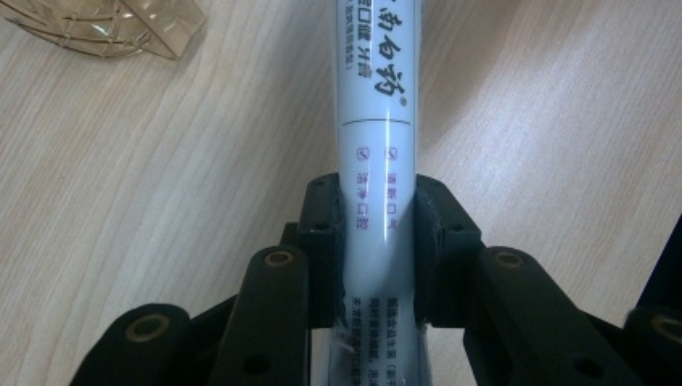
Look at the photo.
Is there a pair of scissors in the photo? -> No
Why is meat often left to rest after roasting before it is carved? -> Resting helps the meat keep more of its juices when it is cut.
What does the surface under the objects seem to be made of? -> Wood or wood-look laminate
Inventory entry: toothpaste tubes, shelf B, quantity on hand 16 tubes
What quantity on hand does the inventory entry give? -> 16 tubes
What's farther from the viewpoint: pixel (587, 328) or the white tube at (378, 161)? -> the white tube at (378, 161)
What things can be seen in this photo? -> A toothpaste tube, black gripper jaws, an amber see-through object, and a tabletop
